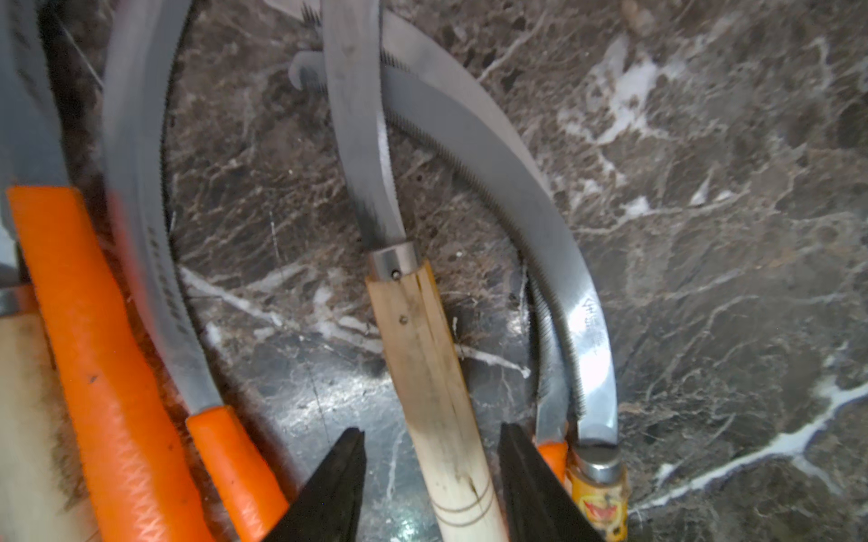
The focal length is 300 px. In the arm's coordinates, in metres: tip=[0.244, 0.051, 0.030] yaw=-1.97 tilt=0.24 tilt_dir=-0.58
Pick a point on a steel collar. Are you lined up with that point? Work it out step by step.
Steel collar: pixel (395, 262)
Going straight down, the gripper lands at: (434, 436)
Error right in the picture ≈ -0.012 m
Error up in the picture ≈ 0.051 m
Picture right, in the arm's axes = (cos(yaw), sin(yaw)) = (cos(-1.97), sin(-1.97)) = (-0.389, -0.921)
Picture up, in the arm's axes = (-sin(yaw), cos(yaw)) = (0.921, -0.389)
Move = error right × picture right + error up × picture up = -0.012 × (-0.389, -0.921) + 0.051 × (0.921, -0.389) = (0.052, -0.009) m
Target = tip + move = (0.244, 0.051) + (0.052, -0.009) = (0.296, 0.042) m
Length of the move = √(0.052² + (-0.009)²) = 0.053 m
Lined up (within 0.02 m)? 0.053 ≥ 0.02, so no
